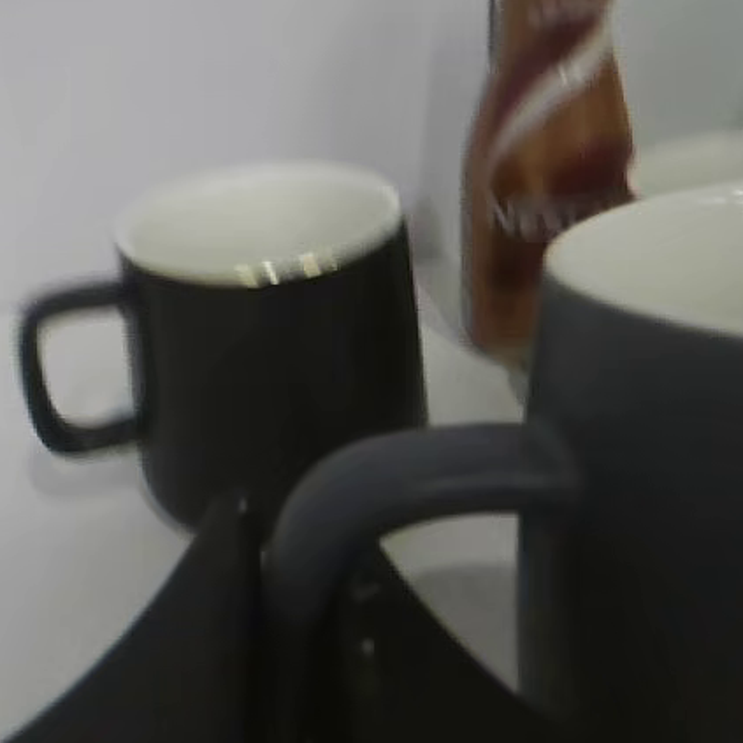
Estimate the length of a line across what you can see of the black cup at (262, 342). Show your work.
Actual span ~ 11.1 cm
Endpoints: (21, 372), (417, 323)
Apparent span = sqrt((417 - 21)**2 + (372 - 323)**2) = 399 px
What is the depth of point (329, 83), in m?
0.37
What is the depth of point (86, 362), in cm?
35.0
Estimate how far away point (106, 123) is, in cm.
37.0
